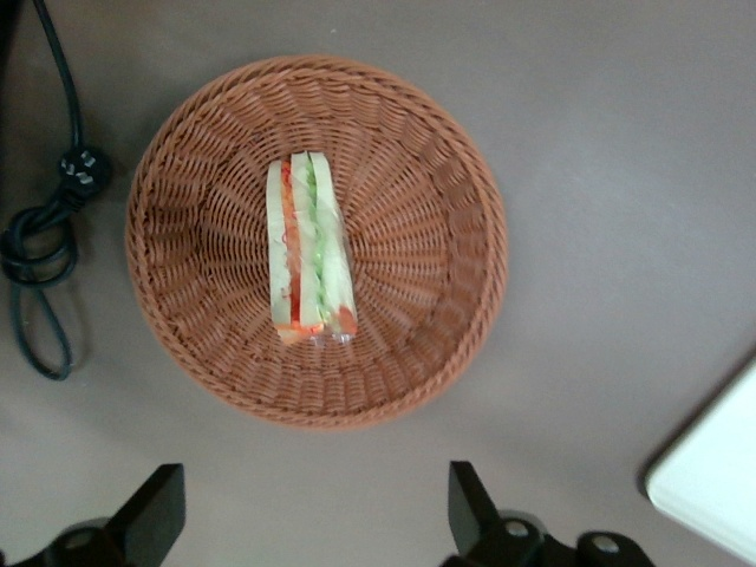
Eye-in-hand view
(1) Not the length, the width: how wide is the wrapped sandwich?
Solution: around 2.0in
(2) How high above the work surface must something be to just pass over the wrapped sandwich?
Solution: around 5.1in
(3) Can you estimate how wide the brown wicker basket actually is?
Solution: around 11.3in
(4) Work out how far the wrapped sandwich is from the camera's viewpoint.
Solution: around 11.6in
